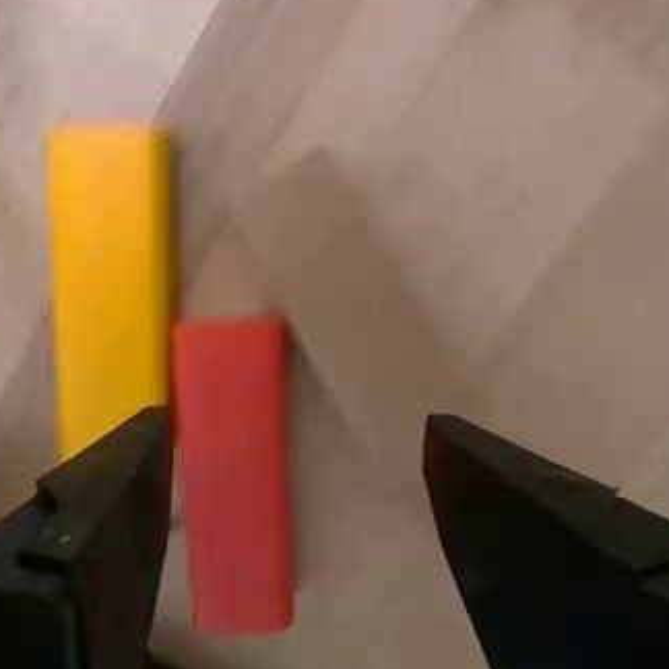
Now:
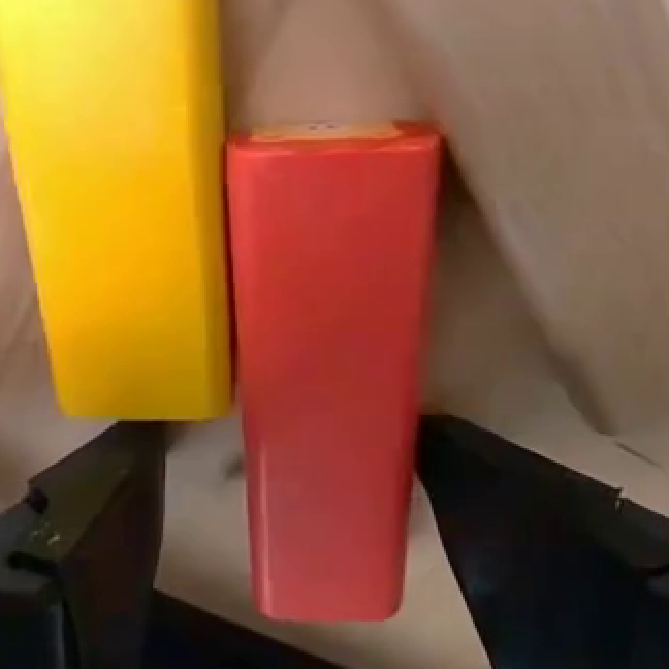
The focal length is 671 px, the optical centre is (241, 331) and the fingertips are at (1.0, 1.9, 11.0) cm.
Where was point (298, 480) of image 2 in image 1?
[218, 532]
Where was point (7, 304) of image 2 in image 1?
[25, 417]
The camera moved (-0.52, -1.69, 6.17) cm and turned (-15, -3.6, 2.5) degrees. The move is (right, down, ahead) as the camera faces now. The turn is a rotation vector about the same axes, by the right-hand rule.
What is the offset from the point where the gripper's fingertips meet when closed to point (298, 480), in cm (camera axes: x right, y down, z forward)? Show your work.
Match in image 1: (218, 532)
Lens distortion: small
With the camera's turn undone = (218, 532) rotated by (15, 3.6, -2.5) degrees = (265, 351)
Shift in y = 351 - 480 = -129 px
Pixels from centre = 351 - 331 = 20 px
Depth = (focal length * move down - pixels from centre * move ahead) / shift = (671 * (-1.69) - 20 * 6.17) / (-129) = (-1133.99 - 123.4) / (-129) = -1257.39 / (-129) = 9.7 cm
Right of the camera = (x - centre x) * depth / focal length = (298 - 241) * 9.7 / 671 = 0.8 cm
Down from the camera = (y - centre y) * depth / focal length = (480 - 331) * 9.7 / 671 = 2.2 cm
Offset = (right, down, depth) - fingertips = (0.8, 2.2, 9.7) - (1.0, 1.9, 11.0) = (-0.2, 0.3, -1.3) cm
If I closed now, would that point be between the fingertips? yes
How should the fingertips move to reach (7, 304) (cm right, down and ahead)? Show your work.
Match in image 1: (25, 417)
Lens distortion: small
With the camera's turn undone = (25, 417) rotated by (15, 3.6, -2.5) degrees = (71, 249)
Shift in x = 71 - 7 = 64 px
Pixels from centre = 71 - 241 = -170 px
Depth = (focal length * move right - pixels from centre * move ahead) / shift = (671 * (-0.52) - (-170) * 6.17) / 64 = (-348.92 - (-1048.9)) / 64 = 699.98 / 64 = 10.9 cm
Right of the camera = (x - centre x) * depth / focal length = (7 - 241) * 10.9 / 671 = -3.8 cm
Down from the camera = (y - centre y) * depth / focal length = (304 - 331) * 10.9 / 671 = -0.4 cm
Offset = (right, down, depth) - fingertips = (-3.8, -0.4, 10.9) - (1.0, 1.9, 11.0) = (-4.8, -2.3, -0.1) cm
If I closed now, would that point be between the fingertips? no
